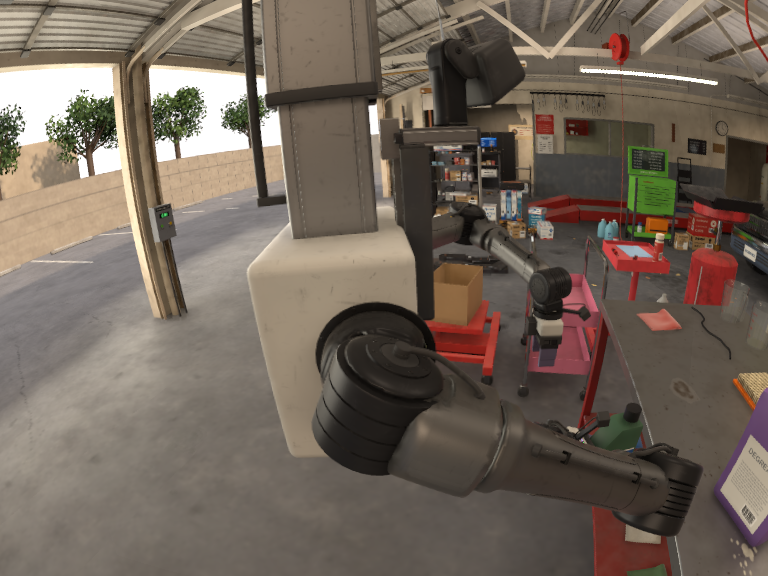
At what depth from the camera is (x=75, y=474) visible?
1678 millimetres

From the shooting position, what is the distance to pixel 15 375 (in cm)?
267.4

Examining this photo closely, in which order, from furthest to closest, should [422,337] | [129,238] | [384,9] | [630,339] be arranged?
[129,238]
[384,9]
[630,339]
[422,337]

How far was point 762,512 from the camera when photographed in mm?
381

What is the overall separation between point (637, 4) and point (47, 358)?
1215.7 cm

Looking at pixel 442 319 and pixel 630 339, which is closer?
pixel 630 339

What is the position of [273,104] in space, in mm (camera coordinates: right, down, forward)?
(-126, -209, 405)

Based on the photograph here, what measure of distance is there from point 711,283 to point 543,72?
836.6 cm

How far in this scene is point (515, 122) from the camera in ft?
38.603

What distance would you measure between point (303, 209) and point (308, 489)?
5.561 ft

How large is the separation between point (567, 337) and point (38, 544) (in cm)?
350.8

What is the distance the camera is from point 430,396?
0.306 metres

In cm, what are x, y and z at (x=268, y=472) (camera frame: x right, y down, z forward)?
(-60.3, 96.3, 184.8)

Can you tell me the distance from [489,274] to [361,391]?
4286mm

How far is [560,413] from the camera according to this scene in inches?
82.54

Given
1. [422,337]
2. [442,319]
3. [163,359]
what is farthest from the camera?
[163,359]

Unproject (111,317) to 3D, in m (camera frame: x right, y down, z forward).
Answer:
(-3.272, 0.354, 3.956)

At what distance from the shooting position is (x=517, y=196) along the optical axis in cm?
601.4

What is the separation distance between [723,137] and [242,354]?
11904 millimetres

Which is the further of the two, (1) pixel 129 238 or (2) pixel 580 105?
(1) pixel 129 238

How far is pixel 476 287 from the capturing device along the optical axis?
2835 millimetres

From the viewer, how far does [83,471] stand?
1714mm

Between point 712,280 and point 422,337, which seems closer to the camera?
point 422,337
